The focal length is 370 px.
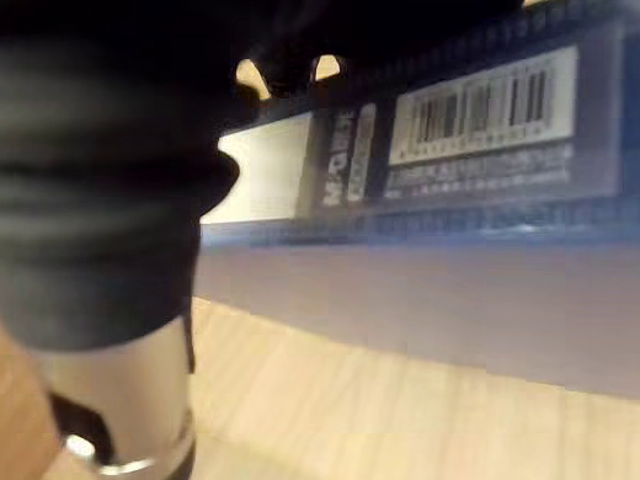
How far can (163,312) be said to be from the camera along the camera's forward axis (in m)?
0.064

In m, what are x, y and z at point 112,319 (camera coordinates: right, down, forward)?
(-0.034, 0.013, 0.061)

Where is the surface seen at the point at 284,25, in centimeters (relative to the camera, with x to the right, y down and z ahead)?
(-0.6, -3.3, 6.1)

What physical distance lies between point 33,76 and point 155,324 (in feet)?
0.134

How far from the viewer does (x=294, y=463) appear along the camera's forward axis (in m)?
0.249

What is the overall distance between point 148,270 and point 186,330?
0.020 metres

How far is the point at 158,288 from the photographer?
0.199 feet

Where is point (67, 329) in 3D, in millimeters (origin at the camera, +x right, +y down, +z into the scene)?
(-42, 15, 60)

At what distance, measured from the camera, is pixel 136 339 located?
6.5 cm

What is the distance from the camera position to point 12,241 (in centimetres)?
4.9

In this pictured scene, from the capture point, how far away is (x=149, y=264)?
57mm

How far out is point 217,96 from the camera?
0.054 m

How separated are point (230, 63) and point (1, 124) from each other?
0.029 meters

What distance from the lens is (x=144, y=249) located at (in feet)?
0.181

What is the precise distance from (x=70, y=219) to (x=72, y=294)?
1.5 centimetres

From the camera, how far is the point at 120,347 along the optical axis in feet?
0.214
